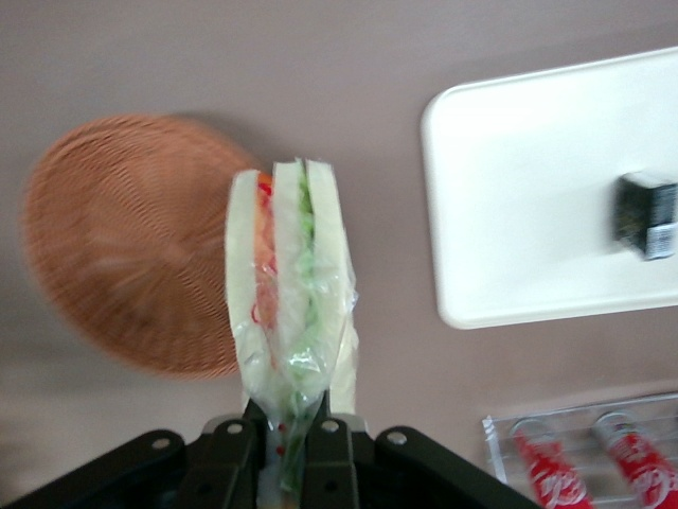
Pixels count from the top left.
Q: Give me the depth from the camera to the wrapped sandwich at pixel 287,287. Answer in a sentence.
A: The wrapped sandwich at pixel 287,287 sits 6.1 inches from the camera.
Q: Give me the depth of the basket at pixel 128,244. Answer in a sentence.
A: The basket at pixel 128,244 sits 18.3 inches from the camera.
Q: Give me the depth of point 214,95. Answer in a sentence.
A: Point 214,95 sits 15.9 inches from the camera.
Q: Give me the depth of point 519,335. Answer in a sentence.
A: Point 519,335 sits 19.5 inches from the camera.
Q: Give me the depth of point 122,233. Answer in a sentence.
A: Point 122,233 sits 18.1 inches from the camera.
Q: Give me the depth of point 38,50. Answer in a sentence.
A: Point 38,50 sits 15.6 inches from the camera.
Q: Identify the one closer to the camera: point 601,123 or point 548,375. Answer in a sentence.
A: Measured from the camera, the closer of point 601,123 and point 548,375 is point 601,123.
